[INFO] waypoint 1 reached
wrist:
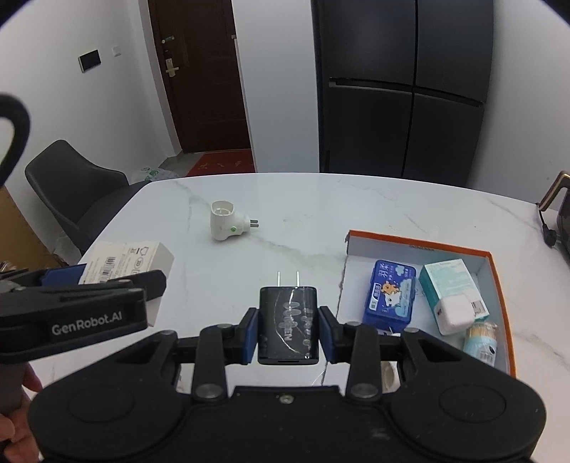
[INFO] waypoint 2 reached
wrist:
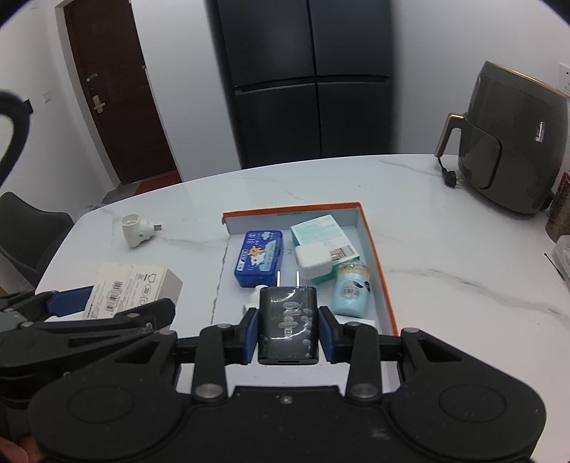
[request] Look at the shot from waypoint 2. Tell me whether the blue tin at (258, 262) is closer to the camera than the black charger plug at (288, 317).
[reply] no
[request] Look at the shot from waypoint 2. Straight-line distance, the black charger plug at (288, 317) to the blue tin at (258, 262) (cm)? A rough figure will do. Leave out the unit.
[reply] 24
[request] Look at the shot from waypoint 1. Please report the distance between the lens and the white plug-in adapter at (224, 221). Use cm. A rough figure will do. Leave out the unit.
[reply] 41
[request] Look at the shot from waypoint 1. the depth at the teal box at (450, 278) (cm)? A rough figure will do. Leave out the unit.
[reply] 31
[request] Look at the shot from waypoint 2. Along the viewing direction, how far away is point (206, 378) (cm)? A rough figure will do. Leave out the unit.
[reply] 6
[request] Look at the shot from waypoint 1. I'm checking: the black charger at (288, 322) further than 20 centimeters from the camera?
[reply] no
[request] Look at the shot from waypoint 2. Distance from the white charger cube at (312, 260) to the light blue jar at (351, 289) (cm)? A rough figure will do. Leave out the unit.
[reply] 6
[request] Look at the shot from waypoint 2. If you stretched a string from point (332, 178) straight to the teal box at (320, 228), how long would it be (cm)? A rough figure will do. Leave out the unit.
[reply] 21
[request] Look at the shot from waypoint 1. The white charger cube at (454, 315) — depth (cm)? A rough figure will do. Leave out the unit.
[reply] 25
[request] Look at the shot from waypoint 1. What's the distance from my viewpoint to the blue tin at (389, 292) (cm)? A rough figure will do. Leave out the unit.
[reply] 31
